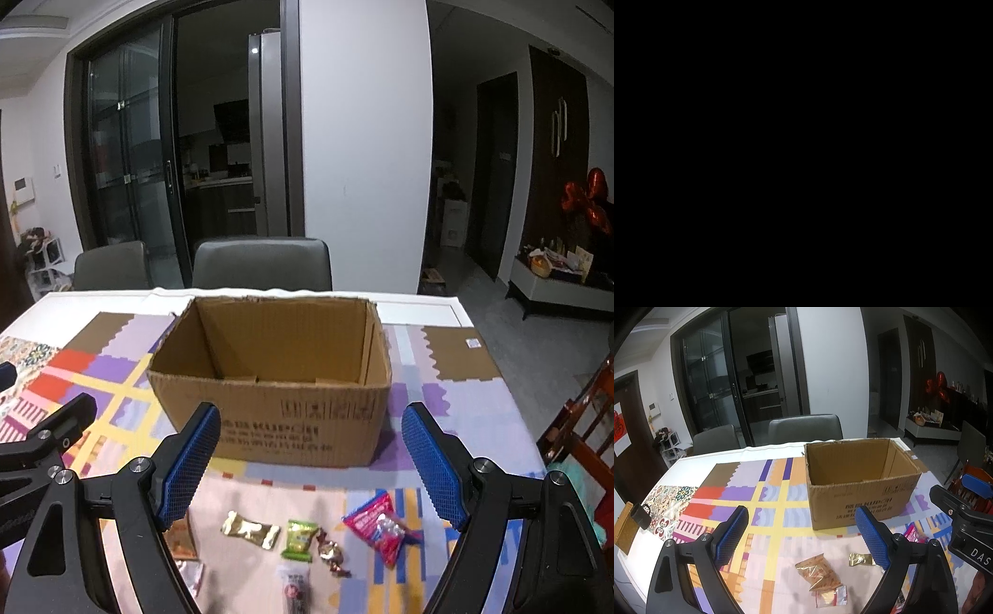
Give the 3D distance separating the spot at (773, 393) and the patchwork-coloured cloth seen at (746, 493). Measure in cm. No need to be exact.
=> 309 cm
How far away does the patchwork-coloured cloth seen at (746, 493) sit from the point where this was shot (cm)? No need to be exact.
=> That's 45 cm.
Please tell me whether the spot at (911, 396) or the spot at (900, 495) is farther from the camera.
=> The spot at (911, 396) is further away.
Depth to the spot at (831, 544), please. Measure in cm. No need to be exact.
=> The spot at (831, 544) sits about 29 cm away.
Find the depth of the spot at (894, 367). Measure in cm. No need to be exact.
=> Depth: 190 cm.
How far does the spot at (847, 552) lie from the point of view of this shot (cm)? No need to be exact.
=> Roughly 26 cm from the viewpoint.
How far from the camera would you say the spot at (757, 495) is (cm)? No need to be exact.
=> 44 cm from the camera.
How far away from the viewer does the spot at (773, 393) sit (cm)? No need to be exact.
=> About 294 cm from the camera.
